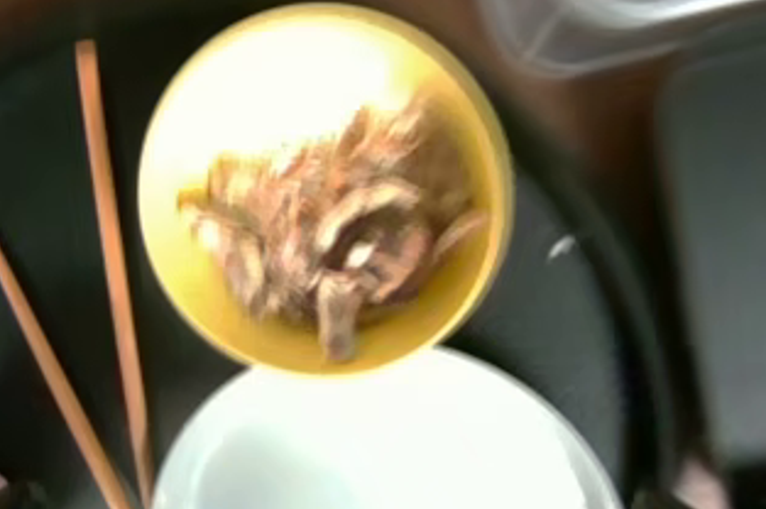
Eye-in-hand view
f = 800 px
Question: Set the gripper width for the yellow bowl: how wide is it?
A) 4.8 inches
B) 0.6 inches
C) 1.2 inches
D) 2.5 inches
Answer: A

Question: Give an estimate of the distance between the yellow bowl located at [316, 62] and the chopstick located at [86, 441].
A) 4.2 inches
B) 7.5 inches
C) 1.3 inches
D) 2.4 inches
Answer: B

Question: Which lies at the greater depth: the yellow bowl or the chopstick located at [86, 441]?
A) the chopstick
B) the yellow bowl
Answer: A

